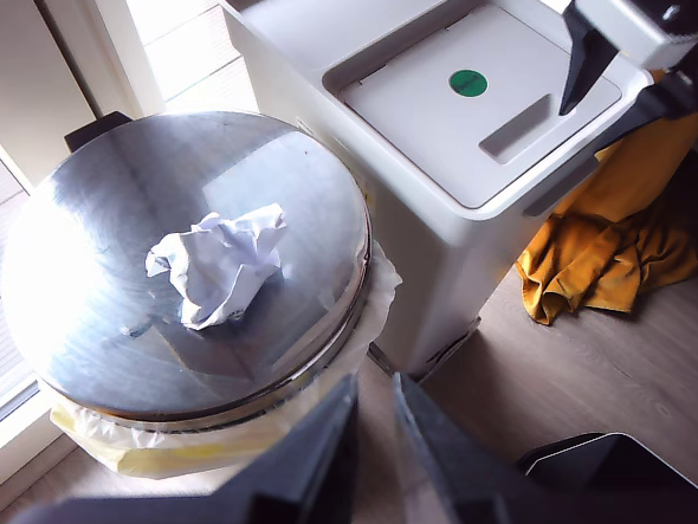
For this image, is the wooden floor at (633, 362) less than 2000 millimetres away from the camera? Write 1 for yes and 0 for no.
1

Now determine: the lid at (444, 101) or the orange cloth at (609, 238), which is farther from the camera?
The orange cloth.

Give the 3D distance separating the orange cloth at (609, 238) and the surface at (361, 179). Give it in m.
About 0.88 metres.

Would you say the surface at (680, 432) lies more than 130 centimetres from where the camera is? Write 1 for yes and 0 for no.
0

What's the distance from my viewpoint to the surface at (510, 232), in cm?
About 52 centimetres.

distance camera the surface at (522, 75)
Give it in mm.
About 527 millimetres.

